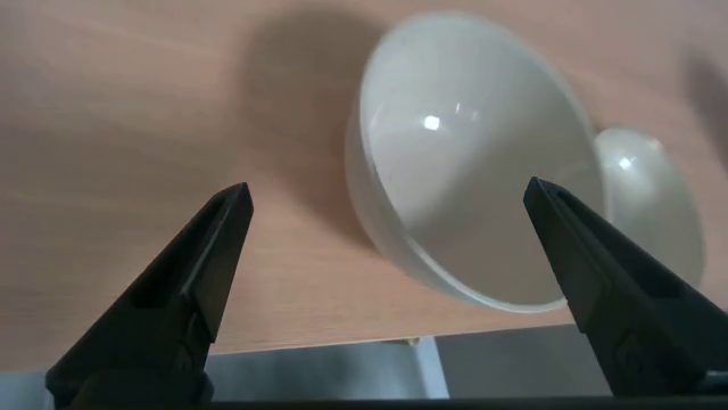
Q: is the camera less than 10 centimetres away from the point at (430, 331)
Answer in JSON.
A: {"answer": false}
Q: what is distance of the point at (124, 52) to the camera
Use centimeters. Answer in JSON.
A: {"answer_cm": 17.6}
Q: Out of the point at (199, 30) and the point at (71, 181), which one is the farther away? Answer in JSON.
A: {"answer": "point at (199, 30)"}
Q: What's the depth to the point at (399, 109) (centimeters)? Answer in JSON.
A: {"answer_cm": 20.8}
